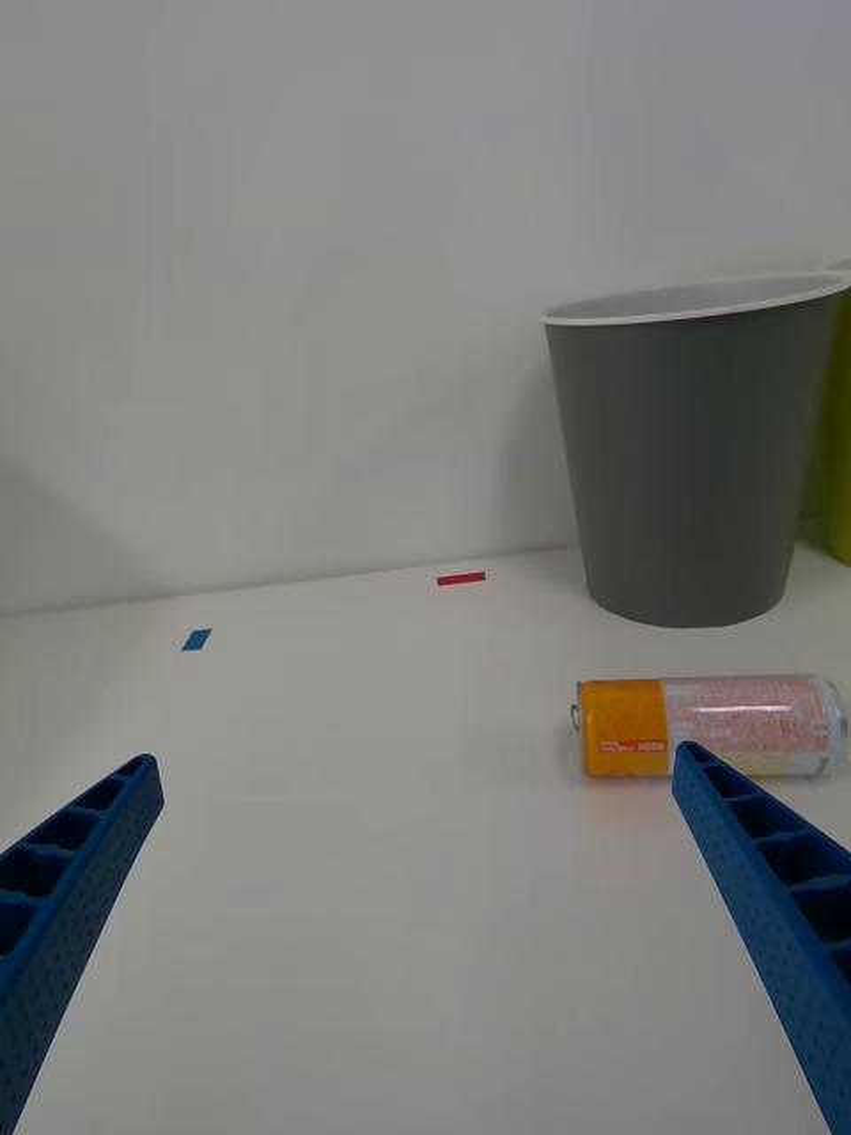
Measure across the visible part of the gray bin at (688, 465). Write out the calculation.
Physical size ≈ 17.0 cm
Edges: (567, 473), (813, 441)
Size in pixels = √((813 − 567)² + (473 − 441)²) = 248 px
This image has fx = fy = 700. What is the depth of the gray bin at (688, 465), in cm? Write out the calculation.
Distance = focal length × physical size / size in pixels = 700 × 17.0 / 248 = 48.0 cm
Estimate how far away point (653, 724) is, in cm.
36.4
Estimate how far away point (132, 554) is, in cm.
70.0
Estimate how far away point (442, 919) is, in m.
0.328
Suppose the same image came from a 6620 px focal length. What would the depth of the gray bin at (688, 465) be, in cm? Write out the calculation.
Distance = focal length × physical size / size in pixels = 6620 × 17.0 / 248 = 453.8 cm
